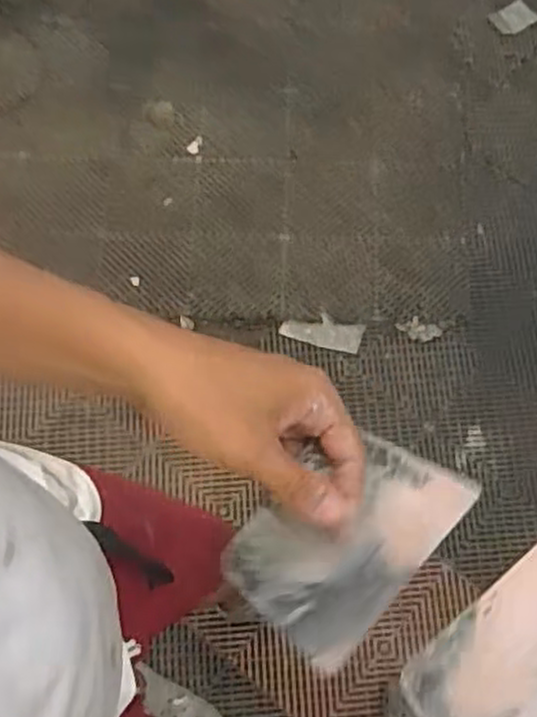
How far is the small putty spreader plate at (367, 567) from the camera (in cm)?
45.0
